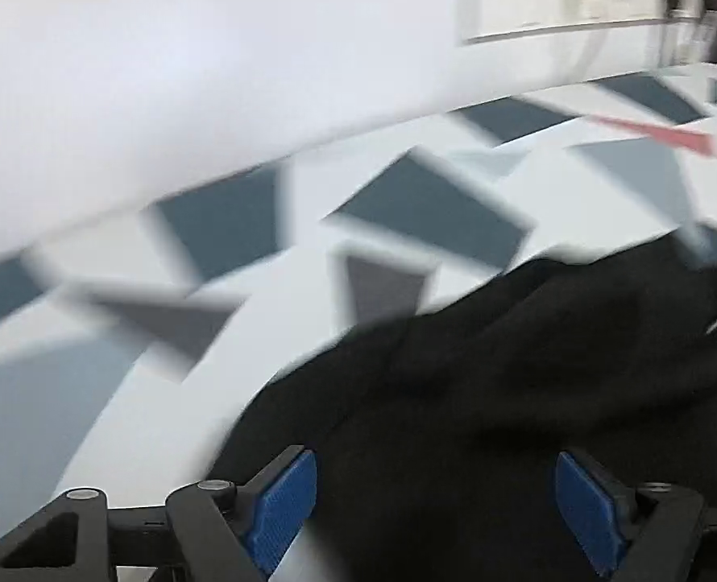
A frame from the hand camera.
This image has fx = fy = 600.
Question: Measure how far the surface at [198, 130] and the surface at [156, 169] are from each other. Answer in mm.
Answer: 41 millimeters

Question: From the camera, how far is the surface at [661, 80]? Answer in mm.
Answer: 585 millimeters

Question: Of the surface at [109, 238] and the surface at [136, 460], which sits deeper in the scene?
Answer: The surface at [109, 238]

